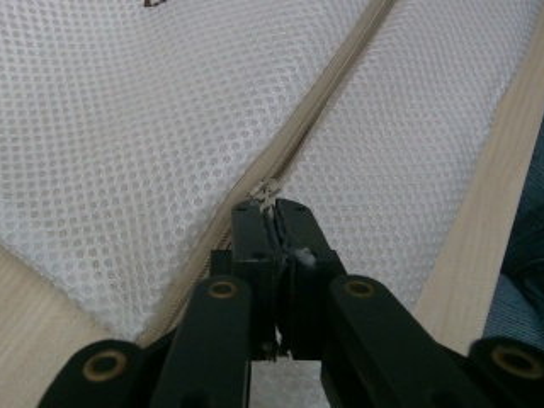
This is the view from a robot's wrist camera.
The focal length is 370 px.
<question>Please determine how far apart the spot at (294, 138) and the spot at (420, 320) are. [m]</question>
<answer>0.085 metres</answer>
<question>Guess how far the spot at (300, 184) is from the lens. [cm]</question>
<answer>14.6 centimetres</answer>
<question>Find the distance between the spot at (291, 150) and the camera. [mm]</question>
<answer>152 millimetres</answer>
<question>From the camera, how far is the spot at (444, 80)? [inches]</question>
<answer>7.0 inches</answer>
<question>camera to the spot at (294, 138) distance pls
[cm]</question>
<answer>15.2 centimetres</answer>
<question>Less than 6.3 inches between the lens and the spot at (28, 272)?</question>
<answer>yes</answer>
